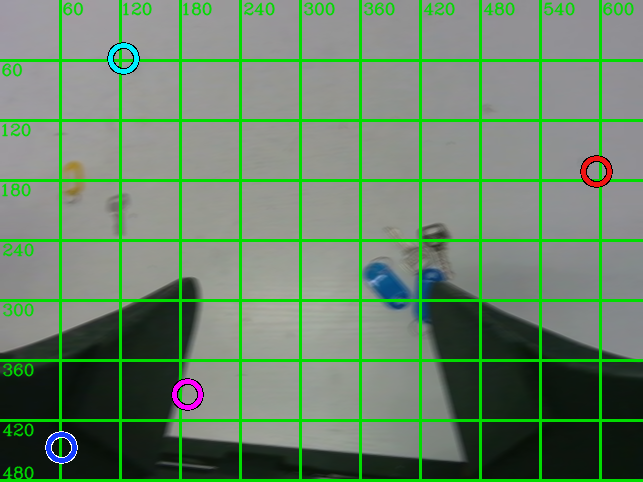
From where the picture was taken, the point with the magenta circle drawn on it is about 36.4cm away.
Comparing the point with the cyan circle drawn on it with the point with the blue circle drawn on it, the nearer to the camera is the point with the blue circle drawn on it.
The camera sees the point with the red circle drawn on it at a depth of 34.7cm.
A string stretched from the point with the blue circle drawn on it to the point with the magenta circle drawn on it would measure 32.1cm.
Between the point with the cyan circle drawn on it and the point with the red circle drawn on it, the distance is 57.8cm.
